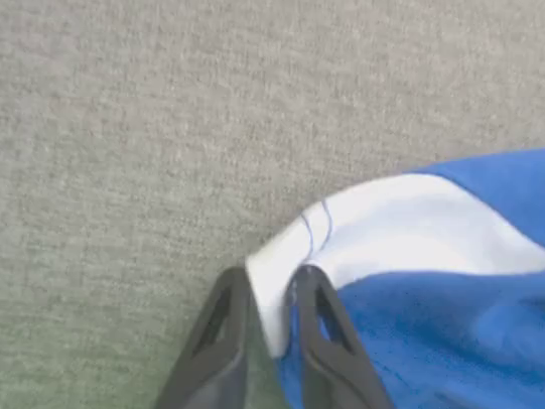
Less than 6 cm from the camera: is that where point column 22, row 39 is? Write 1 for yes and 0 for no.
0
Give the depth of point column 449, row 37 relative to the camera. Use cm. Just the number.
16.2
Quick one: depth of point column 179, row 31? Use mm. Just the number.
131
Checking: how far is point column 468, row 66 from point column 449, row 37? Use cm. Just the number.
1.1
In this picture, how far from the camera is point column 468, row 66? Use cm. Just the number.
15.9
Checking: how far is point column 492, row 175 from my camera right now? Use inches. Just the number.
5.3
